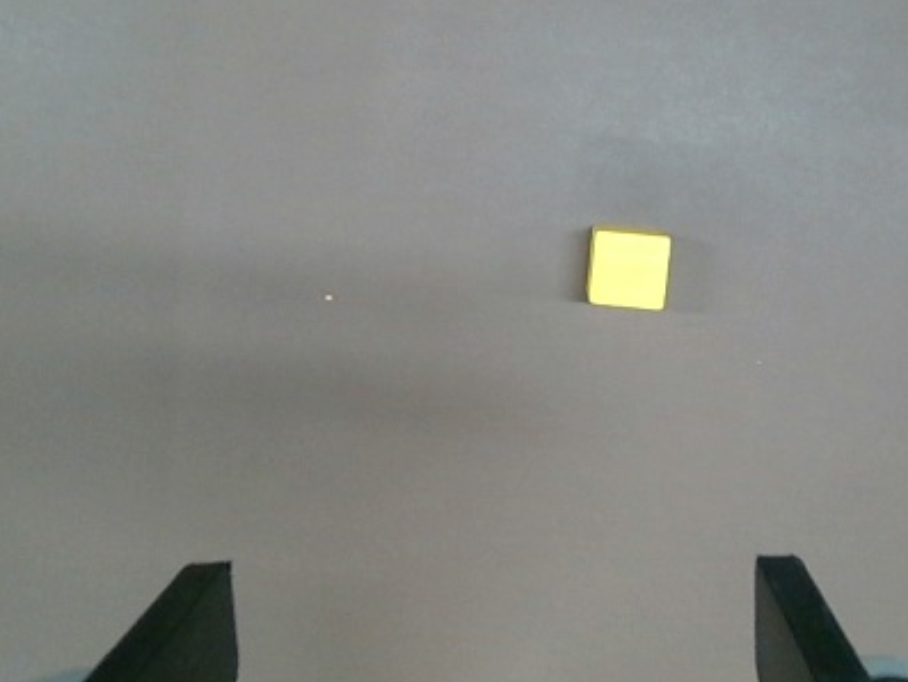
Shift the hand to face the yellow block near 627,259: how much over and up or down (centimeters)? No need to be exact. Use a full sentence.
In the wrist camera view, aligning the jaws with the yellow block near 627,259 takes a move of 6 cm right and 1 cm up.
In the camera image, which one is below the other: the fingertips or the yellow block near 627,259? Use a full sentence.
In the camera image, the fingertips are below the yellow block near 627,259.
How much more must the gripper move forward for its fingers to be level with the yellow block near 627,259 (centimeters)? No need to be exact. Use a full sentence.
For the fingertips to be even with the yellow block near 627,259, the arm must advance 42 cm.
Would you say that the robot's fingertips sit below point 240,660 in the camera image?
No.
